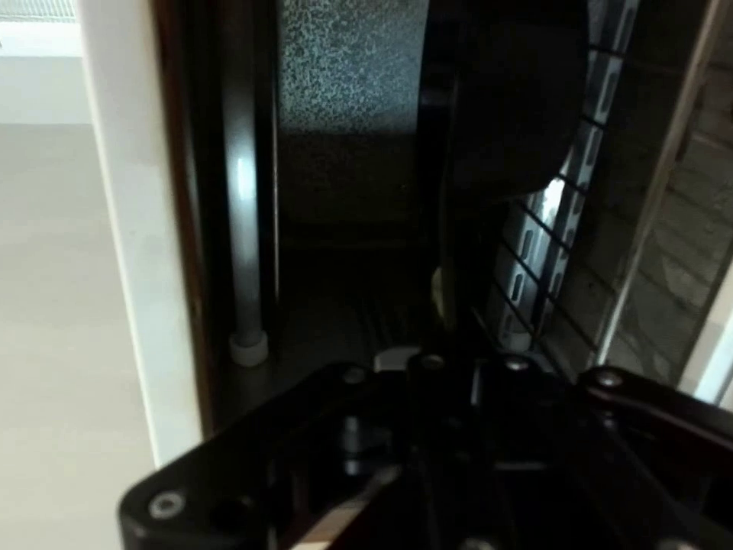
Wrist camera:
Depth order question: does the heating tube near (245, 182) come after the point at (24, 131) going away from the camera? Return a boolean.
False

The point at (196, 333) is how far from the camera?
Approx. 15.1 centimeters.

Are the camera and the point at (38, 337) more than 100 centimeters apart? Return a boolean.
True

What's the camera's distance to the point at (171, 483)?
Approx. 8.7 centimeters.

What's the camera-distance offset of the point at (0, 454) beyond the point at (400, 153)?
Approx. 106.7 centimeters.

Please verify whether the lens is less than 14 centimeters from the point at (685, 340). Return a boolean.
False

